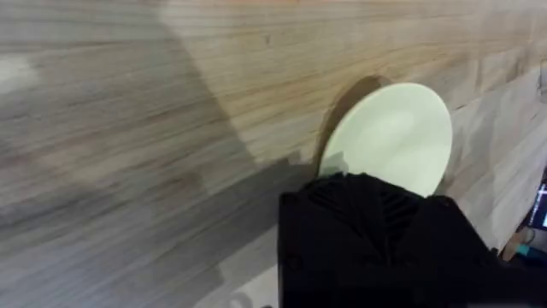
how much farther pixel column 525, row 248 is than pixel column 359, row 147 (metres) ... 1.937
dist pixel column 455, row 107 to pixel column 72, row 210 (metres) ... 0.349
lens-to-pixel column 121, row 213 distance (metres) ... 0.124
